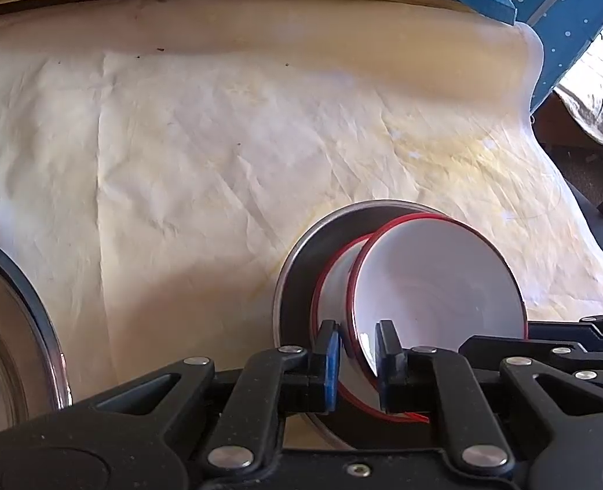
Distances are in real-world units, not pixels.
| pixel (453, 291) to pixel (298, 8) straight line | 24.0 cm. |
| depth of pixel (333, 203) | 25.9 cm. |
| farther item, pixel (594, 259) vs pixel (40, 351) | Pixel (594, 259). |
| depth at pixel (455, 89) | 33.2 cm. |
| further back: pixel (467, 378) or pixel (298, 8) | Pixel (298, 8). |
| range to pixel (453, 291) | 17.3 cm. |
